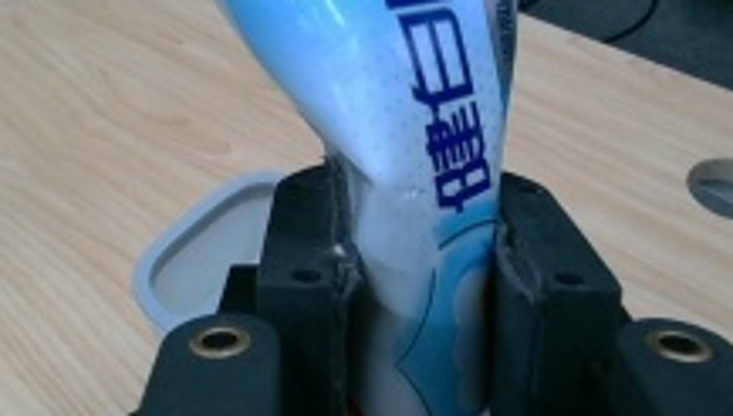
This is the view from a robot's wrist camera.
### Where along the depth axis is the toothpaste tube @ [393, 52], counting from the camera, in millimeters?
I'd estimate 80 mm.

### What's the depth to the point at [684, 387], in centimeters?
I'd estimate 6.6 cm.

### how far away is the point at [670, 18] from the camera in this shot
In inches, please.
It's about 64.0 in away.

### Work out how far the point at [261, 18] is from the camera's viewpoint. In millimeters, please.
It's about 80 mm away.

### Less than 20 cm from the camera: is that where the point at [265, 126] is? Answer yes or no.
No

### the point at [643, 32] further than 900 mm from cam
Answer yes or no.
Yes

